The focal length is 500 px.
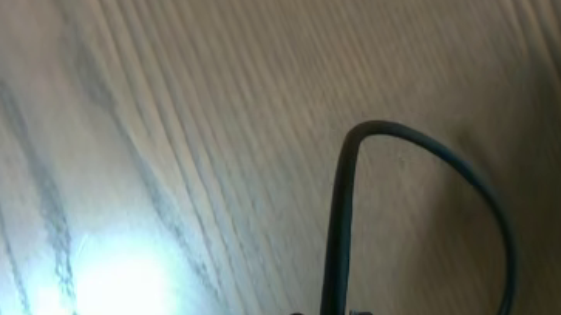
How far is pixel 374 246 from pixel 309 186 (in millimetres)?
41

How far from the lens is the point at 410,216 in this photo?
23.1cm

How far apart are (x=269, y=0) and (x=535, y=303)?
0.191 metres

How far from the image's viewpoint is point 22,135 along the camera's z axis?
9.56 inches

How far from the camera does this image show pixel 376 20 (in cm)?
23.9

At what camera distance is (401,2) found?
239mm

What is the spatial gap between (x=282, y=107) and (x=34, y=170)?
4.61 inches

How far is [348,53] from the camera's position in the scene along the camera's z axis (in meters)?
0.238

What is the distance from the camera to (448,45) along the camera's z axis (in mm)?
236

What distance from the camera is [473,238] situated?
22.8 cm

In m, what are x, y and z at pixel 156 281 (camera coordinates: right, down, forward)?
(-0.056, 0.057, 0.234)

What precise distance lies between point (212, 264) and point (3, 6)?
0.511 feet

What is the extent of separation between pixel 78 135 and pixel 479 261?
196mm

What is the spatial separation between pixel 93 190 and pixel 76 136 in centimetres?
2.6

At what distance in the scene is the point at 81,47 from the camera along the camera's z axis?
245 millimetres

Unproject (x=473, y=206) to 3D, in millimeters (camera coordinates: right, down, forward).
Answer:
(92, 23, 229)

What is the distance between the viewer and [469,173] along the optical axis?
23.1cm

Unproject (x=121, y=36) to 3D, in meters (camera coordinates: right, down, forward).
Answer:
(-0.074, -0.057, 0.245)
